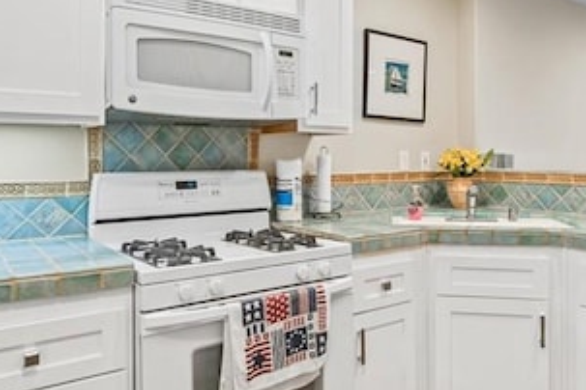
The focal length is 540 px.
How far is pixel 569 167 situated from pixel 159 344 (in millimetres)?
3356

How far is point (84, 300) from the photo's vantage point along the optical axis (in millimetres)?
1466

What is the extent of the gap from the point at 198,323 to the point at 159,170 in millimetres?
831

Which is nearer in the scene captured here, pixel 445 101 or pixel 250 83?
pixel 250 83

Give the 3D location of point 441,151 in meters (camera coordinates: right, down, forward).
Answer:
(0.90, -0.27, 3.25)

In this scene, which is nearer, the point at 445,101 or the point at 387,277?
the point at 387,277

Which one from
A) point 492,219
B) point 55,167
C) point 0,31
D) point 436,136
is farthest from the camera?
point 436,136

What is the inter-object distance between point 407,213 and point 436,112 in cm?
73

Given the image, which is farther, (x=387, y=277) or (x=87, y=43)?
(x=387, y=277)

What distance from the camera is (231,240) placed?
6.83 feet

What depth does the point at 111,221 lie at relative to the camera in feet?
6.58

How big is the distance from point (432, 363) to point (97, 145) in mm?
1609

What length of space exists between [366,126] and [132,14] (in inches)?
58.4

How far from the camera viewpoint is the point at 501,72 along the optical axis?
3345 millimetres

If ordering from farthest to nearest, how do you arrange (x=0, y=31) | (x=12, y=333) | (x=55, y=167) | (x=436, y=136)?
(x=436, y=136), (x=55, y=167), (x=0, y=31), (x=12, y=333)

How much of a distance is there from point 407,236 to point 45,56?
145 cm

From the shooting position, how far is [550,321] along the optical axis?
217 cm

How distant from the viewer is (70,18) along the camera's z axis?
5.64 ft

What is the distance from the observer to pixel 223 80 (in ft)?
6.51

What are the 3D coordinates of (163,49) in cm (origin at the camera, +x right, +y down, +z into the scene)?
(-45, -51, 186)

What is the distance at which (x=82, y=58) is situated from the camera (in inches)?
68.8

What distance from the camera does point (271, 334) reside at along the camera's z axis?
5.51ft

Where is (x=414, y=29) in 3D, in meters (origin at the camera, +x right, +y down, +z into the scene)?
(0.70, -0.95, 3.07)
